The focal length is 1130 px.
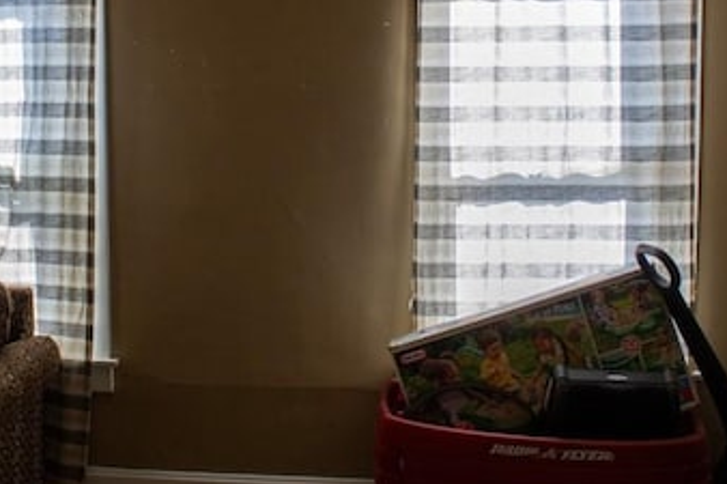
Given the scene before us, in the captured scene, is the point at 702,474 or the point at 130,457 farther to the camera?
the point at 130,457

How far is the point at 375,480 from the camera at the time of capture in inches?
135

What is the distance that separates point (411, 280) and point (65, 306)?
3.76ft

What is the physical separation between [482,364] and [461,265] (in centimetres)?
45

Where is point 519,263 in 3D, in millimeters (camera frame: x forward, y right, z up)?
(3593, 487, -66)

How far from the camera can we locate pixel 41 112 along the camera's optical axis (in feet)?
12.0

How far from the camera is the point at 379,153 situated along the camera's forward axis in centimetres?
363

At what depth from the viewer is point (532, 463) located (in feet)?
10.3

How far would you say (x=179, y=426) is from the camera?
3.79m

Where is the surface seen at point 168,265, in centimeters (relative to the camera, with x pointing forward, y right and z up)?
(372, -64, -8)

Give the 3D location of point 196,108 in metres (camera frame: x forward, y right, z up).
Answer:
(3.66, -0.54, 0.43)

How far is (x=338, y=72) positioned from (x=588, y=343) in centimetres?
114

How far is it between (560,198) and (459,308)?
18.5 inches

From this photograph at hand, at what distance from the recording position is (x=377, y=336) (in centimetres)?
370

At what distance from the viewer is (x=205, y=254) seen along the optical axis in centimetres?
370

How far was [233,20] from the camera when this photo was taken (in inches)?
142

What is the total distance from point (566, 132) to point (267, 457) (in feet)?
4.70

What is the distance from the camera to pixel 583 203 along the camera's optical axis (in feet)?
11.7

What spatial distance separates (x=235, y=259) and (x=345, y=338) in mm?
441
